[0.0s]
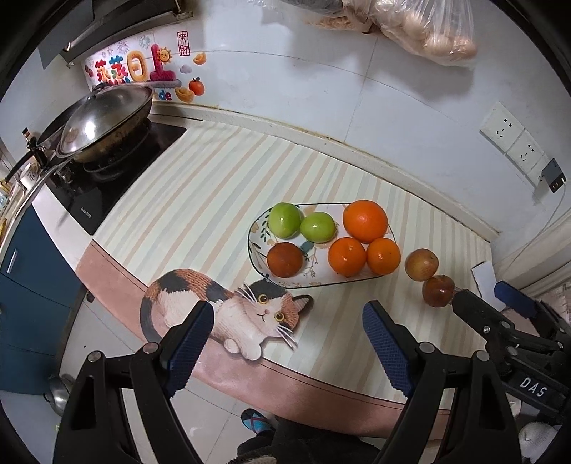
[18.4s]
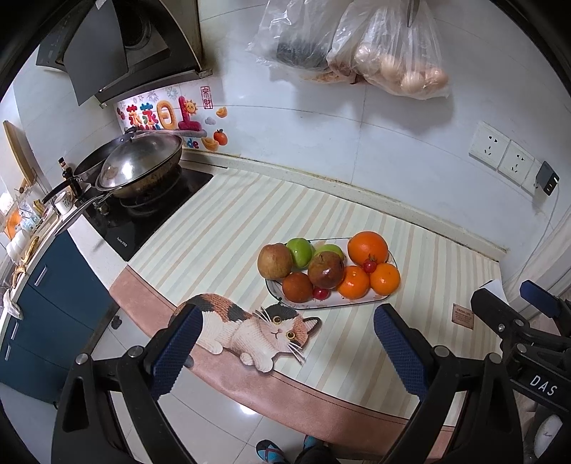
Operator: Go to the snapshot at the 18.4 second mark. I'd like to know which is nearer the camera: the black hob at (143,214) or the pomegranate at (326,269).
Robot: the pomegranate
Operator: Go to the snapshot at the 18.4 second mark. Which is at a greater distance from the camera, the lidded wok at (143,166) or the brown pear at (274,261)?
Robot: the lidded wok
